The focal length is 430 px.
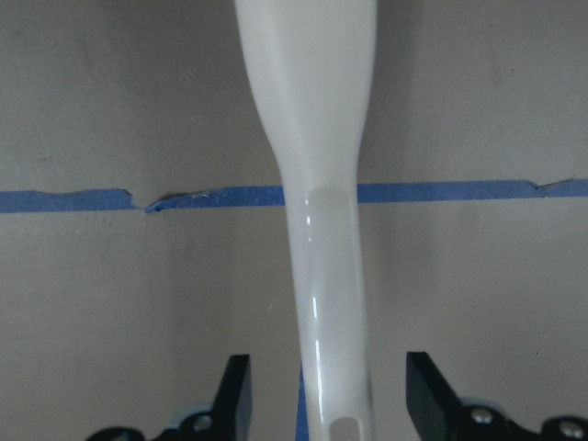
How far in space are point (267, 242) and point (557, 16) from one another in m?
0.153

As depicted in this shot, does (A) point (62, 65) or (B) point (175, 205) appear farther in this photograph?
(B) point (175, 205)

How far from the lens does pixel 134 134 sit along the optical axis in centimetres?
17.0

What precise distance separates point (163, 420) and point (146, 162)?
161mm

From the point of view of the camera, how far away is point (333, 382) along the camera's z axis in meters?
0.141

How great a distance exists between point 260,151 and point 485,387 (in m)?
0.217

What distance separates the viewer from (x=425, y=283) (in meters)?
0.227

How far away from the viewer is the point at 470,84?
0.586 feet

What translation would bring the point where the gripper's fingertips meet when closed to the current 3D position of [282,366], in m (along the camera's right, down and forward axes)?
(-0.019, 0.024, 0.082)

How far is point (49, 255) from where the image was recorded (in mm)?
191

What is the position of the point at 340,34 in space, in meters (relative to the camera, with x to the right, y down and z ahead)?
(0.012, -0.050, 0.113)

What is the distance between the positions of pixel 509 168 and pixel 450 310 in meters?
0.086

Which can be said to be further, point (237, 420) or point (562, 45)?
point (562, 45)

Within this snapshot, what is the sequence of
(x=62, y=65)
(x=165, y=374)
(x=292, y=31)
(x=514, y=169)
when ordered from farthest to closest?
(x=165, y=374) → (x=514, y=169) → (x=62, y=65) → (x=292, y=31)

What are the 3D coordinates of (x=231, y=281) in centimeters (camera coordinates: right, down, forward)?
(-3.1, 2.9, 21.0)

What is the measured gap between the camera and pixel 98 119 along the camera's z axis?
0.166 meters

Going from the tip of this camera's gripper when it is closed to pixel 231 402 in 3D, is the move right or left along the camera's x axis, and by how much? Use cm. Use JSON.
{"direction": "left", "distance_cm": 3.0}

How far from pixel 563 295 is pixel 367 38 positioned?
0.209 metres

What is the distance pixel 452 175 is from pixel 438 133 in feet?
0.076

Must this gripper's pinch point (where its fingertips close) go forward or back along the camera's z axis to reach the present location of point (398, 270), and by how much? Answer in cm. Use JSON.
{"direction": "forward", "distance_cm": 6.0}

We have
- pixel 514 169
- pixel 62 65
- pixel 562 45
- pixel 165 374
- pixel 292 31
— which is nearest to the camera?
pixel 292 31

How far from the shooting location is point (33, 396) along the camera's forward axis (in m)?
0.229

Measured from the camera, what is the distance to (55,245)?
0.189 meters

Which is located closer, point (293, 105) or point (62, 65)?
point (293, 105)

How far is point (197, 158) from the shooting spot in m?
0.178

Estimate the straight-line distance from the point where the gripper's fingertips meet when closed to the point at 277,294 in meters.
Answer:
0.065

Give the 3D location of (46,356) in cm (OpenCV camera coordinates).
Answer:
(-12.7, 6.9, 21.7)
